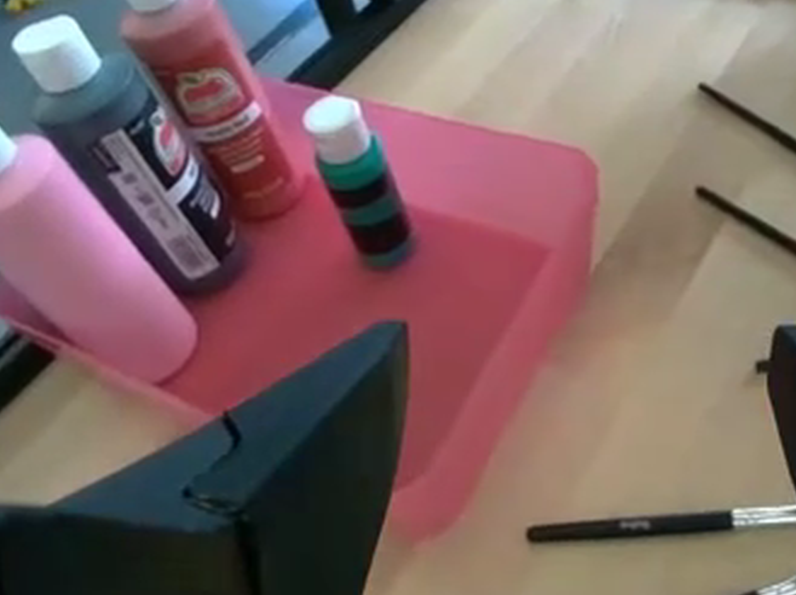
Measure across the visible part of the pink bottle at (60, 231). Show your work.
Actual size ≈ 5.0 cm
Edge pixels: (10, 284), (93, 199)
Apparent size = √((93 - 10)² + (284 - 199)²) = 119 px
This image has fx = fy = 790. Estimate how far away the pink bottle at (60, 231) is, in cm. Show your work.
Distance = focal length · actual size / apparent size = 790 · 5.0 / 119 = 33.2 cm
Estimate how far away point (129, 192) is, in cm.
37.4
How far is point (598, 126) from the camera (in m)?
0.49
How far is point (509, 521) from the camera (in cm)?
33.2
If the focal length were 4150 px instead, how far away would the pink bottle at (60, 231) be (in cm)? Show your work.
Distance = focal length · actual size / apparent size = 4150 · 5.0 / 119 = 174.4 cm
